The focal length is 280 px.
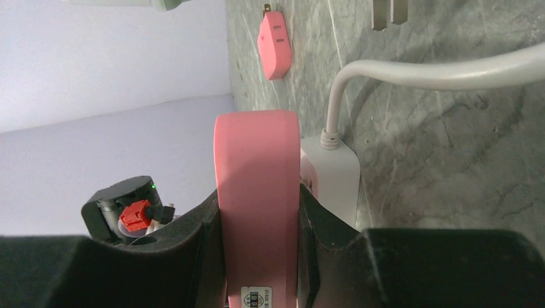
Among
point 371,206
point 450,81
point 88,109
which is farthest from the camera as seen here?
point 88,109

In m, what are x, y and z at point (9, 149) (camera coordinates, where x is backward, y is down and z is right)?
(-0.804, -0.008, -0.779)

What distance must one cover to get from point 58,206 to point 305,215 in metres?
0.92

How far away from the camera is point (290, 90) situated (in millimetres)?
298

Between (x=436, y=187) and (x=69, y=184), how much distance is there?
3.114 ft

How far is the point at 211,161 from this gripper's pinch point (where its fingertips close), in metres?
0.75

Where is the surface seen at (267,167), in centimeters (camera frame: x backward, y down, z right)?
(-9.9, 0.5, -0.4)

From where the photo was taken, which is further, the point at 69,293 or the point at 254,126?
the point at 254,126

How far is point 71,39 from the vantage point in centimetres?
60.8

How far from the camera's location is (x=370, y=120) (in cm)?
16.0

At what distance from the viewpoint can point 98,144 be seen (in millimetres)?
845

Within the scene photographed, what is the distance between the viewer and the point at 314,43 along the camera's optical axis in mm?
211

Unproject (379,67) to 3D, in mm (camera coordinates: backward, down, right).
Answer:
(-105, -32, 38)

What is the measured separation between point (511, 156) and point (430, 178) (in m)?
0.04

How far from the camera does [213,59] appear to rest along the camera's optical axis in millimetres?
798

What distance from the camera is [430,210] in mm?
127

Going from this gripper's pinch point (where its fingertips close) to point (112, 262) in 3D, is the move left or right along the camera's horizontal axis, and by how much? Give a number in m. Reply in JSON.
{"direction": "left", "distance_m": 0.019}

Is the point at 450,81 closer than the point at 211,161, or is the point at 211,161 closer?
the point at 450,81

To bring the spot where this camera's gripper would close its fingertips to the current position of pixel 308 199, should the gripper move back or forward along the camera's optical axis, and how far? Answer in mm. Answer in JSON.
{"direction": "back", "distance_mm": 36}

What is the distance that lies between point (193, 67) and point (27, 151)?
0.55 m

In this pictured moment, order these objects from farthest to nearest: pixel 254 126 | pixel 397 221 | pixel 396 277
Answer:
pixel 397 221 → pixel 254 126 → pixel 396 277

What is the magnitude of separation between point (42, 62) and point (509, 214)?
861 millimetres

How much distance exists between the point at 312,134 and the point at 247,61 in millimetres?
310

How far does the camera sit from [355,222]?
20.9cm

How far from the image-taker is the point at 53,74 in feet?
2.24

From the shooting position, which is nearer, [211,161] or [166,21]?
[166,21]

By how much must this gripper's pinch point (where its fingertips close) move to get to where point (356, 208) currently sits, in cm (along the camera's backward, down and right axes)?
(-5.2, 2.2, 6.3)
